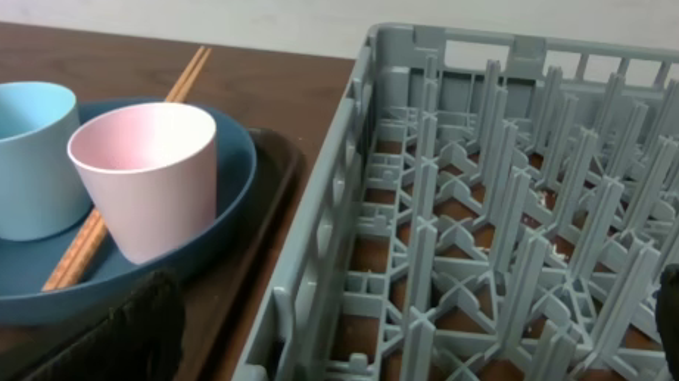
**Question:** If the image is turned a quarter turn counterclockwise, does the pink cup seen at (143,152) end up higher or lower than the light blue cup seen at (9,121)?
**Answer:** higher

**Question:** If the gripper needs to retreat from the light blue cup seen at (9,121), does it go right or left from the camera's viewpoint?
**Answer:** right

**Question:** Suppose a robot must pull the pink cup seen at (143,152), not push it, so it ends up further off-centre in the image. Which side of the pink cup seen at (143,152) should the gripper hold, right or left?
**Answer:** left

